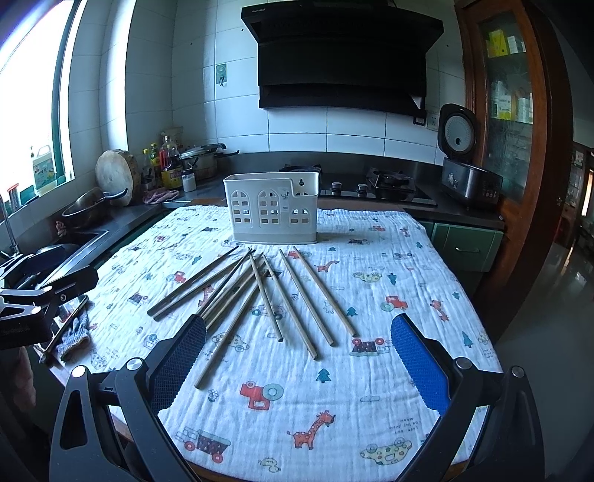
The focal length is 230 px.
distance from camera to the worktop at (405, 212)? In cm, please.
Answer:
64.9
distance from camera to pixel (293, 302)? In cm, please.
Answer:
33.3
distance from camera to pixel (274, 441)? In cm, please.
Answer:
16.0
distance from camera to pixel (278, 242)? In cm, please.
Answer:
49.0
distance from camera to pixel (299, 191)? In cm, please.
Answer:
48.7
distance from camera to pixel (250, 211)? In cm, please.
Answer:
46.3
